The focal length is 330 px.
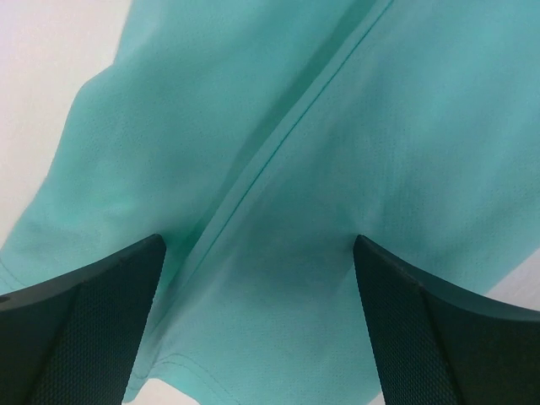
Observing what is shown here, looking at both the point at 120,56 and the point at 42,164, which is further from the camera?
the point at 42,164

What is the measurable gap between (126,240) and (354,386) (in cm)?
13.7

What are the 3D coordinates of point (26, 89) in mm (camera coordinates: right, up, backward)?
(-116, 56, -157)

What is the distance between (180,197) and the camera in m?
0.15

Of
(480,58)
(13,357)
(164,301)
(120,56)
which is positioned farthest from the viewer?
(164,301)

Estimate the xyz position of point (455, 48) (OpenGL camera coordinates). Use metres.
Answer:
(0.069, 0.059, -0.122)

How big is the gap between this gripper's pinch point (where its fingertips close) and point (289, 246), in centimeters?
1.6

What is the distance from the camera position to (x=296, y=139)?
139 millimetres

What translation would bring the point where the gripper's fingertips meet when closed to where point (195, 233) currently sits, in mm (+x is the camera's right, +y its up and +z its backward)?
(-29, 4, -6)

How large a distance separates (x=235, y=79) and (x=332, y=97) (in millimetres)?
40

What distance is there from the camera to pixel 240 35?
13.0 cm

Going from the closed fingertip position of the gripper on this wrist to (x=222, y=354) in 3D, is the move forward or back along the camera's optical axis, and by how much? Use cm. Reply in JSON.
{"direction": "forward", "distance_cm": 2.7}

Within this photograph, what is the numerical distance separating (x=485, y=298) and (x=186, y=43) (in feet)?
0.44

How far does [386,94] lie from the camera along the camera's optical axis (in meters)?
0.13

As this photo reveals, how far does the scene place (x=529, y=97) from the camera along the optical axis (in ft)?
0.41

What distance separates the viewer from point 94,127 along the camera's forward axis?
13.7cm

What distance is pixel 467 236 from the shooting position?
0.14 metres

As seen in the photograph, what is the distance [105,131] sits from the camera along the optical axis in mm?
137

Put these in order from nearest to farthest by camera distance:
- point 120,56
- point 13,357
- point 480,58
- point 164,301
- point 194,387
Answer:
point 13,357
point 480,58
point 120,56
point 164,301
point 194,387

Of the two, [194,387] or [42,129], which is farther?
[194,387]

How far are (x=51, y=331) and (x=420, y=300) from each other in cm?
9.0

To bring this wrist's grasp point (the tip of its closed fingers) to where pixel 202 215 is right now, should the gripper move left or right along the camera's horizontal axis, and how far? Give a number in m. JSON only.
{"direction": "left", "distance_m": 0.025}

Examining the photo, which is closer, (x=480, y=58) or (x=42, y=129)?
(x=480, y=58)

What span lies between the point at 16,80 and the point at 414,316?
19.6cm

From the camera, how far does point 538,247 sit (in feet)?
0.46

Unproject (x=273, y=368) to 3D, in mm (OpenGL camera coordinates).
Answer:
(2, -86, -175)

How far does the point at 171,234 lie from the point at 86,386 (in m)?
0.07
